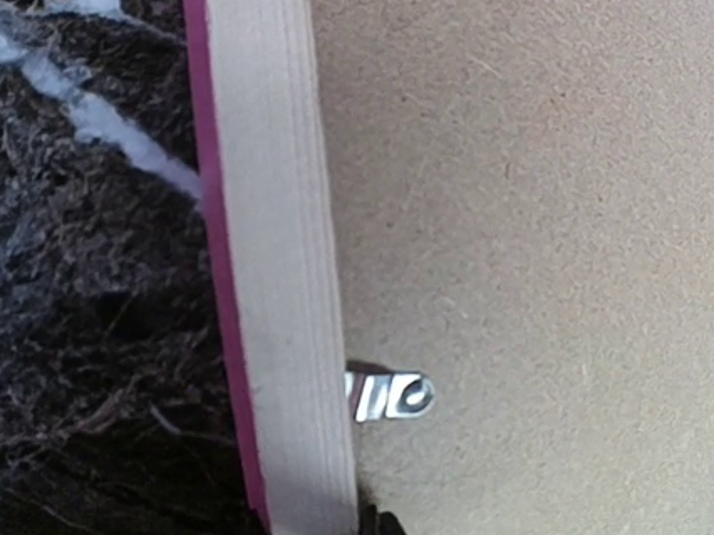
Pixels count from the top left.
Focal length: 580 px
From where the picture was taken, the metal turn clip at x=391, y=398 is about 10 cm away.
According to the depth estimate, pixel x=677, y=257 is 12 cm from the camera.
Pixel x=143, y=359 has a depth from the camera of 9 cm.
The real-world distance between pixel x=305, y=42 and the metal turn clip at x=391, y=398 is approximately 6 cm.
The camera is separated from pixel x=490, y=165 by 10 cm.
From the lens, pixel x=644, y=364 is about 12 cm away.
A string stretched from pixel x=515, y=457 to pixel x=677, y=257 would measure 6 cm.
